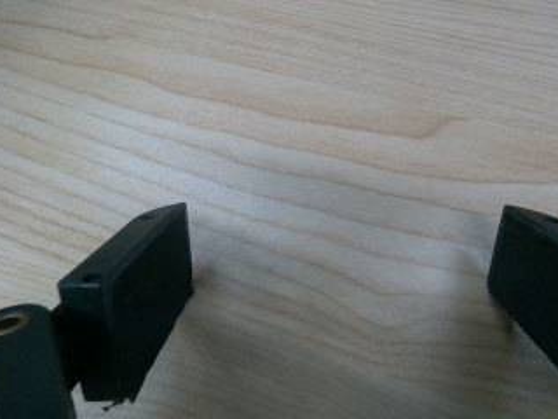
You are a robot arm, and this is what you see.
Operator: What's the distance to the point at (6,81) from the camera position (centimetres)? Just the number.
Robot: 14.4
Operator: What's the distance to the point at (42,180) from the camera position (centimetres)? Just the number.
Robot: 12.2
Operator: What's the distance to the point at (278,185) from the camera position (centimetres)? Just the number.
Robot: 11.6
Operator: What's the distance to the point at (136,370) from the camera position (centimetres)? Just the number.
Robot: 6.9
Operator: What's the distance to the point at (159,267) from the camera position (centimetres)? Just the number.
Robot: 7.6
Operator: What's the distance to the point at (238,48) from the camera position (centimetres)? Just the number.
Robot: 14.6
